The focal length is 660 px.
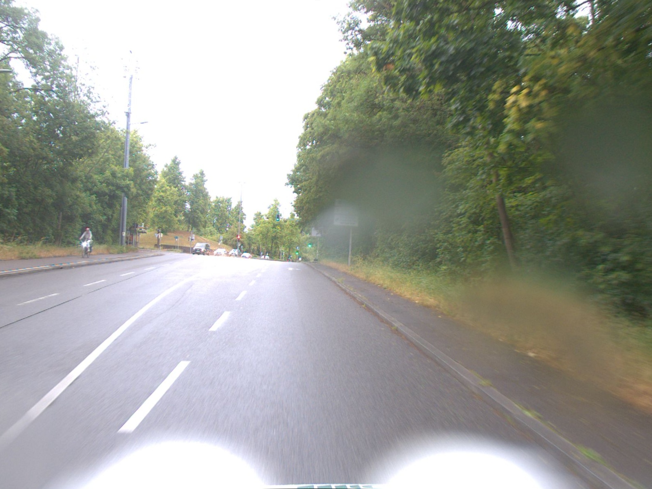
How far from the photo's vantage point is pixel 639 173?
17808 mm

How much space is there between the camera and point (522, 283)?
14.1 metres

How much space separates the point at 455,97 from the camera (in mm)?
11704

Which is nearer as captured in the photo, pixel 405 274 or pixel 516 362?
pixel 516 362

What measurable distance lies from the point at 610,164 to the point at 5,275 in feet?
63.4

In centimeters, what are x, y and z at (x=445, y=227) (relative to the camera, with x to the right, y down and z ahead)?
(405, -56, 2237)

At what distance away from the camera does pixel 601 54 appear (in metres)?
7.35

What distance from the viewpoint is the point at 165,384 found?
6.92 meters

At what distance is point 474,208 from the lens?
17.6 meters

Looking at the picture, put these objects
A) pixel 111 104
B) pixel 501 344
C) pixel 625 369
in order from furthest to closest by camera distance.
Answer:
pixel 111 104
pixel 501 344
pixel 625 369

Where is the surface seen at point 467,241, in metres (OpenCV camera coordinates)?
(3.68, -0.08, 17.16)

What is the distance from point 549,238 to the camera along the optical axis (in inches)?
510

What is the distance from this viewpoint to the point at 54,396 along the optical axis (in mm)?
6262

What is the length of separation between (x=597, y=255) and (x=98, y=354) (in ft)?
27.3

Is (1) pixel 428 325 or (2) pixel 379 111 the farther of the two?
(2) pixel 379 111

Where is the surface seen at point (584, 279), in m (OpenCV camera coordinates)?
(4.32, 0.56, 11.09)

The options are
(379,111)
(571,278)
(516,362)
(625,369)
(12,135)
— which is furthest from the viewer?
(12,135)

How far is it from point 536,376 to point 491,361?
99 cm

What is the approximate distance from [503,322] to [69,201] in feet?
121

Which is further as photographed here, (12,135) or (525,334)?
(12,135)

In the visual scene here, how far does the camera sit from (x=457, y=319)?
12448 millimetres

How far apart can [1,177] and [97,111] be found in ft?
54.0

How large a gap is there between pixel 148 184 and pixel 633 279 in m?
60.4
